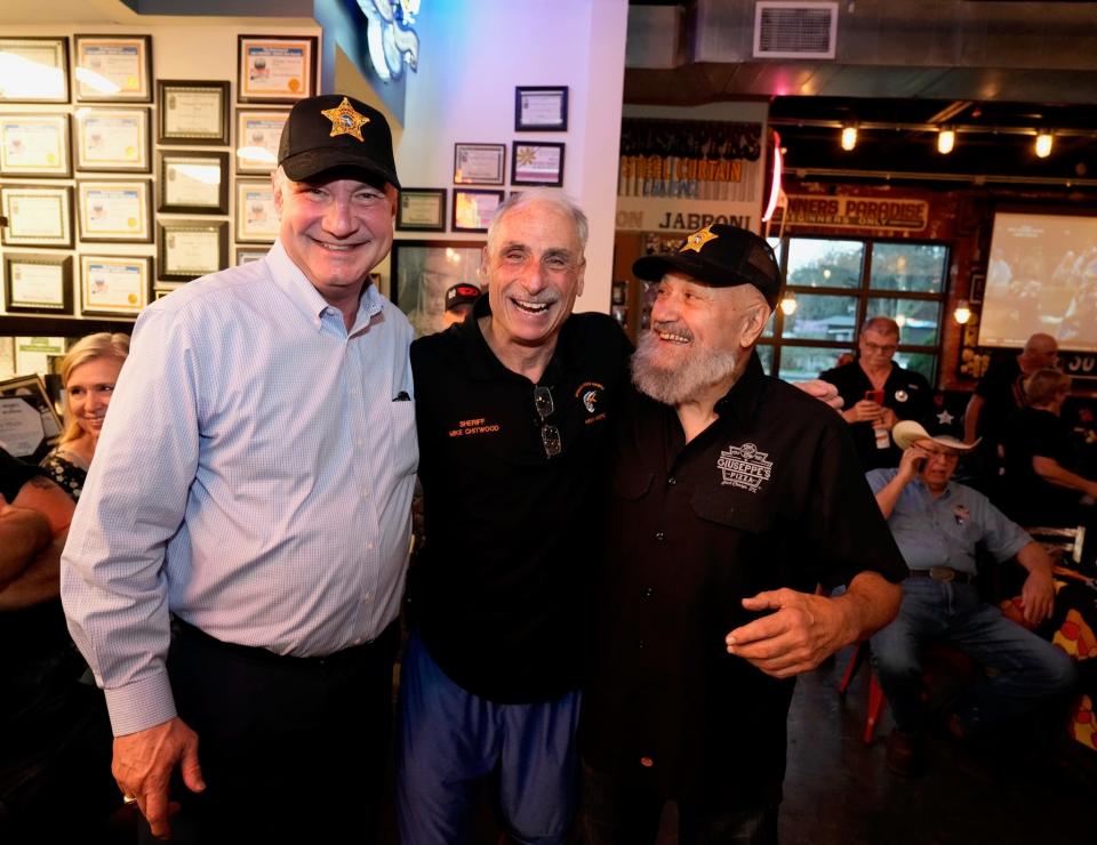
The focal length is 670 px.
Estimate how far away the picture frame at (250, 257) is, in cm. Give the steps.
Edges: (235, 249), (269, 249)
Physical size ≈ 16.9 cm
Apparent size = 269 - 235 = 34 px
Distance from the camera = focal length × physical size / apparent size = 670 × 16.9 / 34 = 333.0 cm
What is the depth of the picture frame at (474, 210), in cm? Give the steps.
Edges: (452, 199), (504, 199)
Physical size ≈ 35.7 cm
Apparent size = 504 - 452 = 52 px
Distance from the camera = focal length × physical size / apparent size = 670 × 35.7 / 52 = 460.0 cm
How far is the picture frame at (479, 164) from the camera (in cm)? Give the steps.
Edges: (453, 163), (506, 163)
Physical size ≈ 35.7 cm
Apparent size = 506 - 453 = 53 px
Distance from the camera = focal length × physical size / apparent size = 670 × 35.7 / 53 = 451.3 cm
